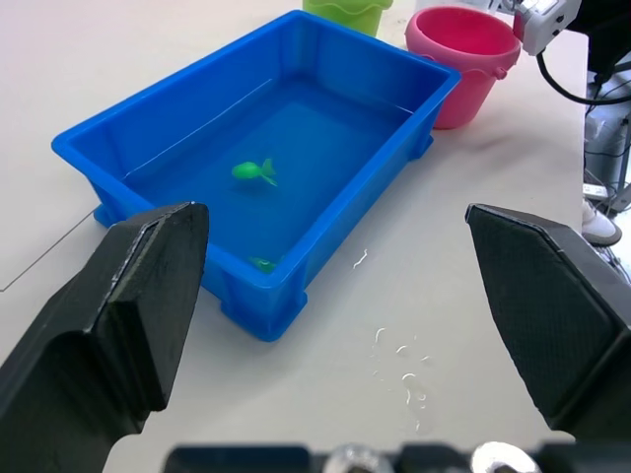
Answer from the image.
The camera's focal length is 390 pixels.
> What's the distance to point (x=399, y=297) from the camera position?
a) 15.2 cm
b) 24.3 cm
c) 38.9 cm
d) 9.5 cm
b
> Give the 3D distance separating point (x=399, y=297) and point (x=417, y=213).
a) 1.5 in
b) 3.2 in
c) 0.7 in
b
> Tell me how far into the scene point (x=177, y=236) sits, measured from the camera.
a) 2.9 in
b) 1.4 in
a
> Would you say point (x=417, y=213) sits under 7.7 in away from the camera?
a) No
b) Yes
a
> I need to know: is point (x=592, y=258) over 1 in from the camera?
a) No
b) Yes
b
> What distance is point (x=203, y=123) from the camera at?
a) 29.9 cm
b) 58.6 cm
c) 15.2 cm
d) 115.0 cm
a
